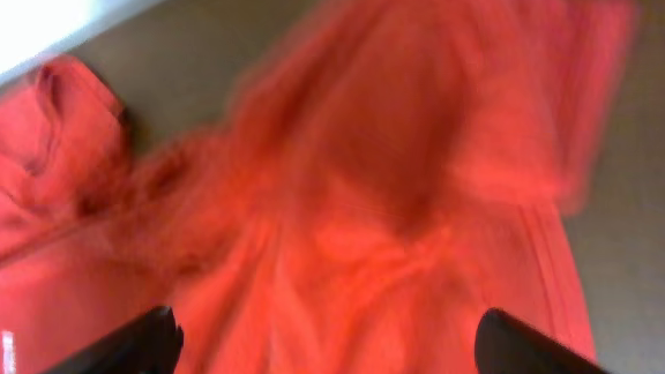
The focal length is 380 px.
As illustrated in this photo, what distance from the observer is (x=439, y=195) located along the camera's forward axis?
0.18 m

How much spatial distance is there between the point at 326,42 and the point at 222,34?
72 mm

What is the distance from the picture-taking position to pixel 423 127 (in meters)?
0.19

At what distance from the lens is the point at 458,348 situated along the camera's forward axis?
0.594 feet

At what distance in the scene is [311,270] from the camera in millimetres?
211

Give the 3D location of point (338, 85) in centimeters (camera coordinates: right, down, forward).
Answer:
(0.3, -5.5, 20.3)

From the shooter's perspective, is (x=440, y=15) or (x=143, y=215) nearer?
(x=440, y=15)

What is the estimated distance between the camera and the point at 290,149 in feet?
0.70

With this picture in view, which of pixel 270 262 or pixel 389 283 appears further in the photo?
pixel 270 262

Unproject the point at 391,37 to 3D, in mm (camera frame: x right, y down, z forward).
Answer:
(30, -77, 193)

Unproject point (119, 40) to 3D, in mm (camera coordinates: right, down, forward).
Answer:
(-154, -105, 266)

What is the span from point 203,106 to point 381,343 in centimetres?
17.7

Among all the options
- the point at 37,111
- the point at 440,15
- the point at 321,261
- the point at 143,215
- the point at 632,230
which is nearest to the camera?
the point at 632,230

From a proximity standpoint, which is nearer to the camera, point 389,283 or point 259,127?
point 389,283

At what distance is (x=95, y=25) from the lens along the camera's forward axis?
0.901 feet

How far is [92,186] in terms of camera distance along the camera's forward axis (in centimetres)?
27.7

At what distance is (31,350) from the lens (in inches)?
12.08

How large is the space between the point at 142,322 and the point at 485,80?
168 millimetres

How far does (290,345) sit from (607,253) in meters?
0.17

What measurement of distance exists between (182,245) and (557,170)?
0.714ft

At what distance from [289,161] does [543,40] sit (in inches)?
5.42

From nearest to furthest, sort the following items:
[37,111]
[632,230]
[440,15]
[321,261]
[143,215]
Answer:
1. [632,230]
2. [440,15]
3. [321,261]
4. [143,215]
5. [37,111]

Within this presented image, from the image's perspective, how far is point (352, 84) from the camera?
0.20m
